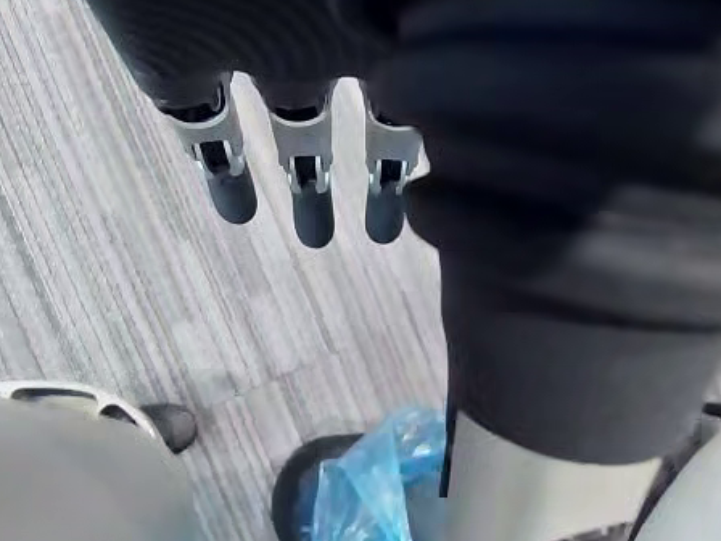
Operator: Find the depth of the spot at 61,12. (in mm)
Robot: 614 millimetres
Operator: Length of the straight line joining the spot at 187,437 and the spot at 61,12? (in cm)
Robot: 50.4 centimetres
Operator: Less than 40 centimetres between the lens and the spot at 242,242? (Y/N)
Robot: N
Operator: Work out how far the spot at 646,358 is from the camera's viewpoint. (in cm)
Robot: 5.4 centimetres
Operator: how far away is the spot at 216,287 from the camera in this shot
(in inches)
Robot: 23.9 inches
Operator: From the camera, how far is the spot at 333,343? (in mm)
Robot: 646 millimetres
